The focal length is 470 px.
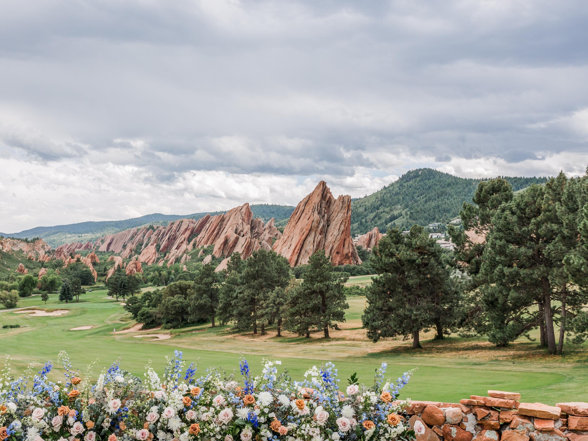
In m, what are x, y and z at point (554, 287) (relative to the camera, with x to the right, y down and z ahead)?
(14.06, 3.72, 27.35)

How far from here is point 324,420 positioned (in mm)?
6238

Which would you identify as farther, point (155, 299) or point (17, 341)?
point (155, 299)

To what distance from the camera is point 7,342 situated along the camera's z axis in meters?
44.9

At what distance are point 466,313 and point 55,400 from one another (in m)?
28.7

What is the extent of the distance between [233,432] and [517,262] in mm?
23283

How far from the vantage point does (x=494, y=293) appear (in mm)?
26220

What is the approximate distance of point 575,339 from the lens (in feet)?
75.7

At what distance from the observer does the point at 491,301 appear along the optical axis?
89.9 feet

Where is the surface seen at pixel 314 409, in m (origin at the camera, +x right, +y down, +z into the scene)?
(0.27, 2.60, 6.45)

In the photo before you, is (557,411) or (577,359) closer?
(557,411)

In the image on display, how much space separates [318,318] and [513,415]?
31.8m

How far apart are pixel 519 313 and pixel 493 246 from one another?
479 cm

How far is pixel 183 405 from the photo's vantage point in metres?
6.37

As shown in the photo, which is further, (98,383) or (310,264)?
(310,264)

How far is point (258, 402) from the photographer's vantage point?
6.28 metres

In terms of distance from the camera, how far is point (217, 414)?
6290 millimetres

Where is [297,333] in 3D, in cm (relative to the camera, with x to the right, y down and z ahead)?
(25, 1050, 4350)

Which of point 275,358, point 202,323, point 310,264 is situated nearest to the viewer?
point 275,358

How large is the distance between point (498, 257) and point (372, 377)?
10470 millimetres

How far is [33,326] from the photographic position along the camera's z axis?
5887 centimetres

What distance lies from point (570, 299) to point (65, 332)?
52592 mm

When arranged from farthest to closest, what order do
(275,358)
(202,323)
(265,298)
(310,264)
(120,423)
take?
(202,323) > (265,298) > (310,264) > (275,358) > (120,423)
